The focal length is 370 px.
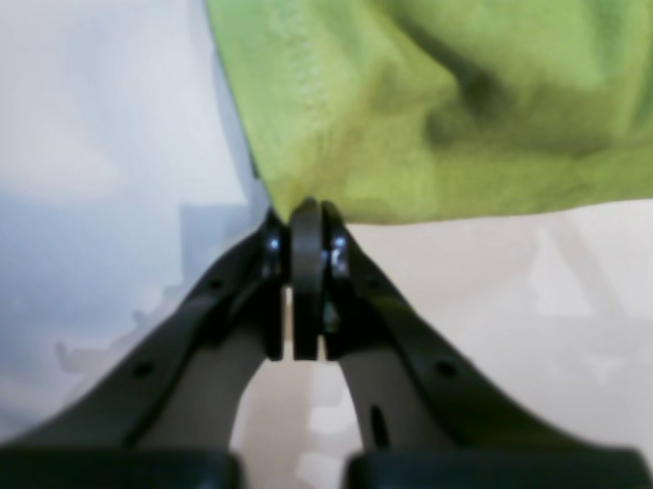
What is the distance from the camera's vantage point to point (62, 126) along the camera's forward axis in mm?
130

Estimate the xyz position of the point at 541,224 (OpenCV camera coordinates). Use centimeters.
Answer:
(8.3, -0.8, 15.0)

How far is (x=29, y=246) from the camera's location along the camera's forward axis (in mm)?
144

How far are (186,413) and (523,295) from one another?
143mm

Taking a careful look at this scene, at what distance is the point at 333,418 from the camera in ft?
0.581

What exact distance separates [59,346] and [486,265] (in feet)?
0.621

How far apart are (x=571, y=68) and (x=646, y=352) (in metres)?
0.121

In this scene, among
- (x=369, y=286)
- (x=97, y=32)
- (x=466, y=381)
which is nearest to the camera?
(x=466, y=381)

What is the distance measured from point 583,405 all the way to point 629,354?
0.030 meters

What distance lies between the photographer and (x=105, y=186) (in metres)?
0.137

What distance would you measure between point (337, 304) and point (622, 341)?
0.137 m

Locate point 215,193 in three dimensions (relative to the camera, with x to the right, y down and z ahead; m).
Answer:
(-0.043, -0.020, 0.141)

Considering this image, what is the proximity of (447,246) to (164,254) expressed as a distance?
11.5 centimetres

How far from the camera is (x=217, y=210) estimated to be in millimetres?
143

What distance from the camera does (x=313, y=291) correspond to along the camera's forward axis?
0.096m

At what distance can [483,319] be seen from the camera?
0.532ft

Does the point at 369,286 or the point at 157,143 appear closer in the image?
the point at 369,286

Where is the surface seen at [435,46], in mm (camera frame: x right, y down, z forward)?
(35, -64, 123)

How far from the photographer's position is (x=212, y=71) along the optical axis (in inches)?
4.97

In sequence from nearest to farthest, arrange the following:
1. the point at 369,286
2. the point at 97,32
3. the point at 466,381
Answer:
the point at 466,381, the point at 369,286, the point at 97,32

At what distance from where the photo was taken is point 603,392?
6.58 inches

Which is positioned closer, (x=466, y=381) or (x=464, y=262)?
(x=466, y=381)

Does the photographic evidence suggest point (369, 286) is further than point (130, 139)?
No
